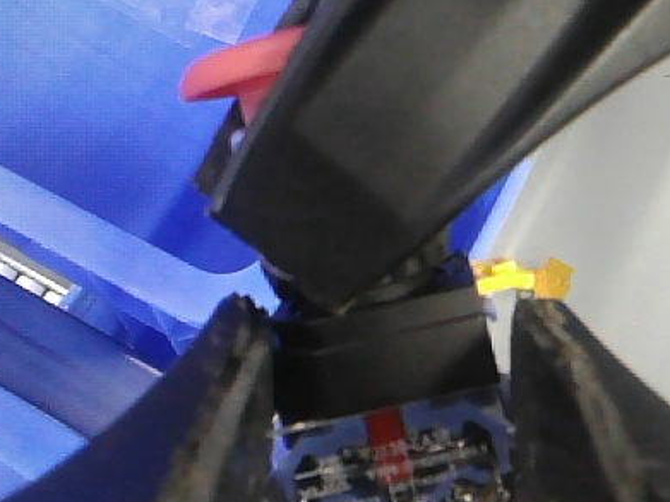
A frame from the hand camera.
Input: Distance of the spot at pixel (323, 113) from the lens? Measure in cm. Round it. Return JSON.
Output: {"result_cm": 10}
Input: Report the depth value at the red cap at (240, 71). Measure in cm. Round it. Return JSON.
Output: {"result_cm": 12}
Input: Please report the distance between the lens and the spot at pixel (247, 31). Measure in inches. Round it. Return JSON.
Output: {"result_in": 19}
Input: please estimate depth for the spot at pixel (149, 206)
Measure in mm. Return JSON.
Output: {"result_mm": 434}
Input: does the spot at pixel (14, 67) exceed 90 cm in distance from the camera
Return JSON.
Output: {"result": false}
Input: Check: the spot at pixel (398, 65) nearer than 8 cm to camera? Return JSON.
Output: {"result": false}
